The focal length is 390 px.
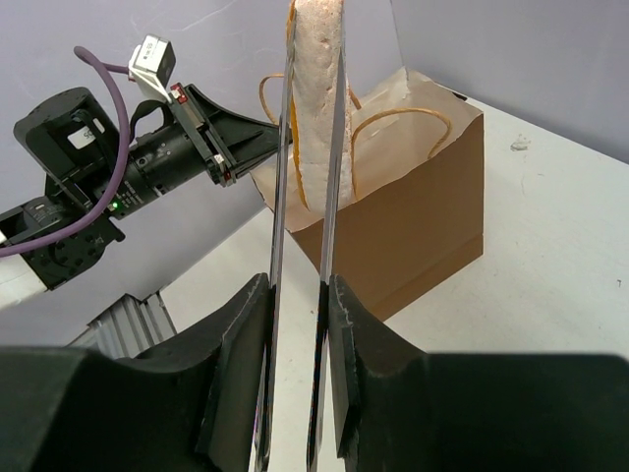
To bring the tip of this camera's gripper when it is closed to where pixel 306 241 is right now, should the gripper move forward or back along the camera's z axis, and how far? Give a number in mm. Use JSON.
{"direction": "forward", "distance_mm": 210}

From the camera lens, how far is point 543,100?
2.017 feet

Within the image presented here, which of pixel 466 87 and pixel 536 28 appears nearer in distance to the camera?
pixel 536 28

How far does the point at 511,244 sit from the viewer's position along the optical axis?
54.9 cm

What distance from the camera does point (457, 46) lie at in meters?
0.678

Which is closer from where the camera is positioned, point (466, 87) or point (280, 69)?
point (280, 69)

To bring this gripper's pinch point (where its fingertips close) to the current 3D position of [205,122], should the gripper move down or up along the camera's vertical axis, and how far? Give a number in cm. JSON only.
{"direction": "up", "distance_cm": 13.3}

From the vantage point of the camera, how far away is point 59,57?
0.489 meters

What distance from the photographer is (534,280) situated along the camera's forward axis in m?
0.511

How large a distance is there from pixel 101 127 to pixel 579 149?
2.138 ft

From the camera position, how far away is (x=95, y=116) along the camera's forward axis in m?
0.327

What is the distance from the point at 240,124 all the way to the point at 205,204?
0.366 meters

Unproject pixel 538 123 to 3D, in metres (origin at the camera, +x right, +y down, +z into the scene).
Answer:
(0.381, -0.202, 0.651)

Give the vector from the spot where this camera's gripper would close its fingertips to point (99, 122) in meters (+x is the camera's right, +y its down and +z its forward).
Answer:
(-0.180, -0.120, 0.181)

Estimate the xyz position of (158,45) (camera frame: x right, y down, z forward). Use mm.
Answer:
(-155, -195, 379)

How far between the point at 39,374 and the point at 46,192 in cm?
40.1

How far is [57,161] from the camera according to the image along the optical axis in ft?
1.057

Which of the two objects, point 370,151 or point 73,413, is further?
point 370,151

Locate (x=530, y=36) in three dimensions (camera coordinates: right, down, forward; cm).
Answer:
(31.6, -30.0, 55.7)

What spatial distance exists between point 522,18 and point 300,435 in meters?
0.661

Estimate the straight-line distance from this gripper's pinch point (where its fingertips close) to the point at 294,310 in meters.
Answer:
0.477

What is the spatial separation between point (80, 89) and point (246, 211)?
0.475 metres

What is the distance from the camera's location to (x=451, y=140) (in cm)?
34.6

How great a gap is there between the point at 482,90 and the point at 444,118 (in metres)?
0.437

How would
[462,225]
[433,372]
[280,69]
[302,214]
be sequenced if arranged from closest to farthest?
1. [433,372]
2. [302,214]
3. [462,225]
4. [280,69]

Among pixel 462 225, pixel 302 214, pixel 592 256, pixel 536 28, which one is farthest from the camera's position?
pixel 536 28

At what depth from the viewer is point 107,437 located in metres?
0.040
